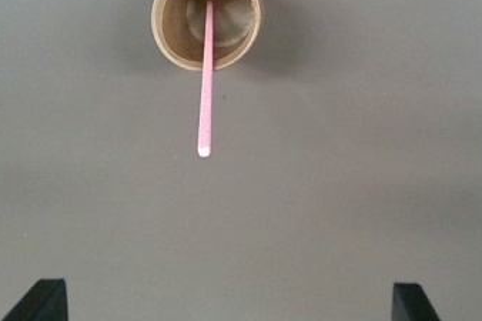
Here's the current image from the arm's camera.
> Range to the pink chopstick? I need it in inches.
19.0 inches
> how far to strafe and how far to raise or lower to aim at the pink chopstick
I need it in inches.
1.6 inches to the left, 3.8 inches up
